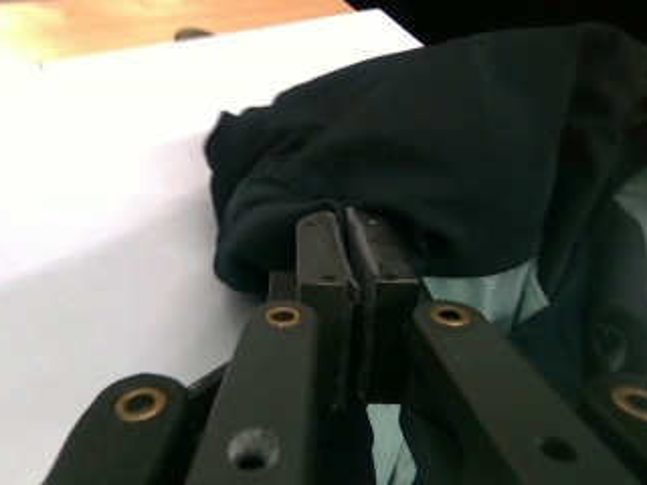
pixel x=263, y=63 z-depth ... 374 mm
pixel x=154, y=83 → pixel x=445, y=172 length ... 242 mm
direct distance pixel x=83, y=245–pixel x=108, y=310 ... 39 mm
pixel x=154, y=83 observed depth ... 307 mm
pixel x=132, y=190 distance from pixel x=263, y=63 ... 186 mm
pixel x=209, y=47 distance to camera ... 359 mm
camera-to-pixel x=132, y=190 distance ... 248 mm
